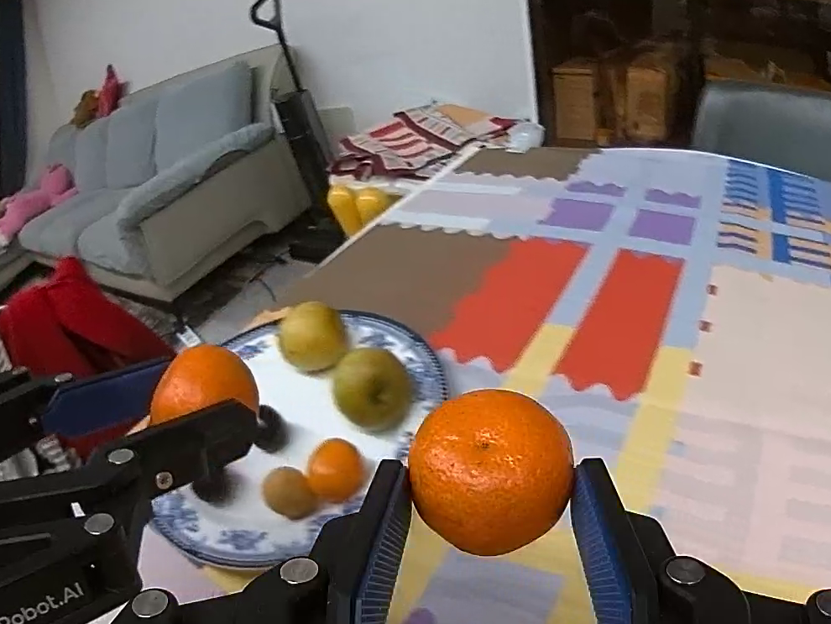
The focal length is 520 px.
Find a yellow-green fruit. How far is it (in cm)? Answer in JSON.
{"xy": [373, 386], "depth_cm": 28.7}
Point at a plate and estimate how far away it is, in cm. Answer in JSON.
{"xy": [232, 531], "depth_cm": 24.5}
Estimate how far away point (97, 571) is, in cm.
7.4
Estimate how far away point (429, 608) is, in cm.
21.8
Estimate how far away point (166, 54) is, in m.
2.084
